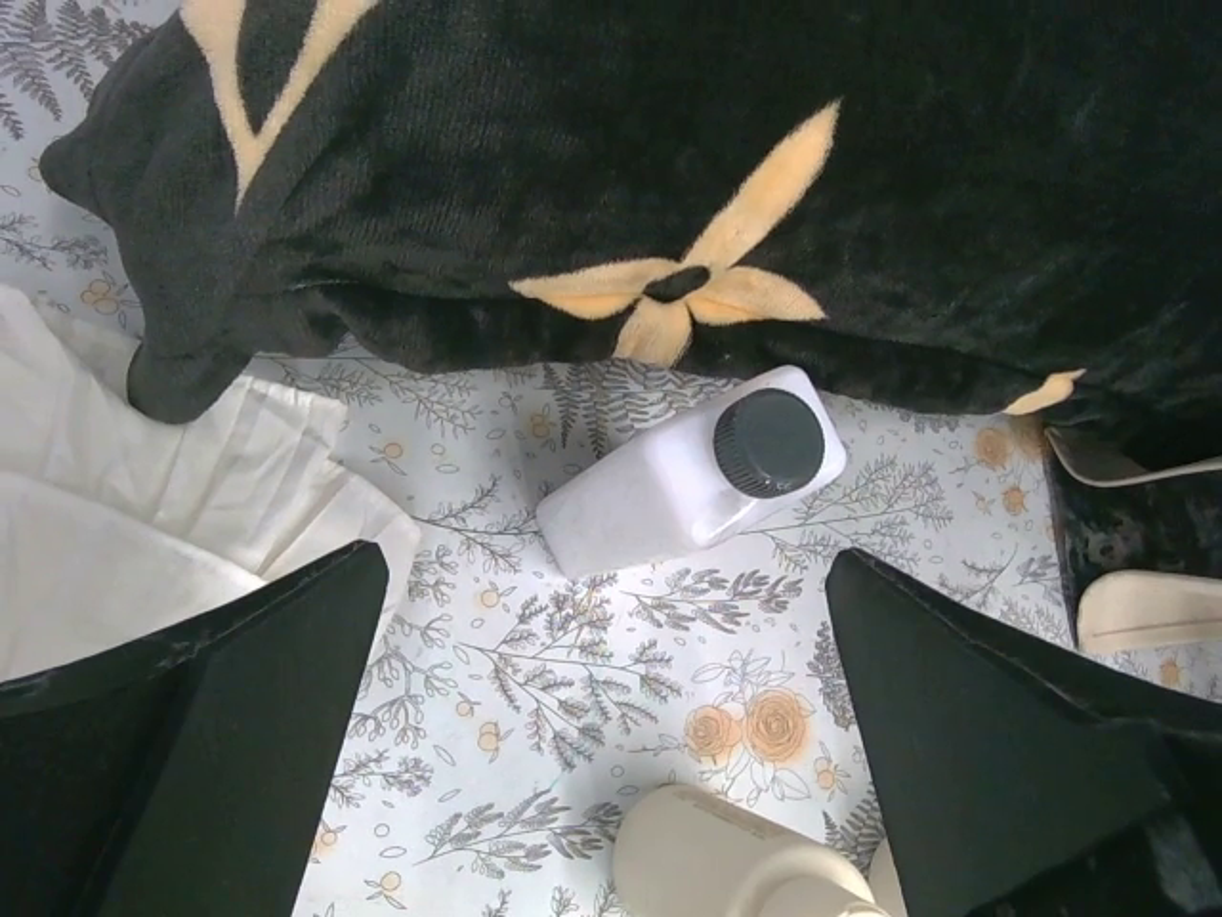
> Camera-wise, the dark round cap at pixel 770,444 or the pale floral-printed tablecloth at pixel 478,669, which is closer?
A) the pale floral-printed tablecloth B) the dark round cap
B) the dark round cap
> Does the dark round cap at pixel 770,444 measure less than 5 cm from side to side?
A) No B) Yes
B) Yes
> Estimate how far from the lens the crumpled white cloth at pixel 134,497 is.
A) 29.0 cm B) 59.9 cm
A) 29.0 cm
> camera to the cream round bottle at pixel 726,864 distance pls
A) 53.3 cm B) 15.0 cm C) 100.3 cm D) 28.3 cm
D) 28.3 cm
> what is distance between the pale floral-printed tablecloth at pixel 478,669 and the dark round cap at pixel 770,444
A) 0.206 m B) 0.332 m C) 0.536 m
A) 0.206 m
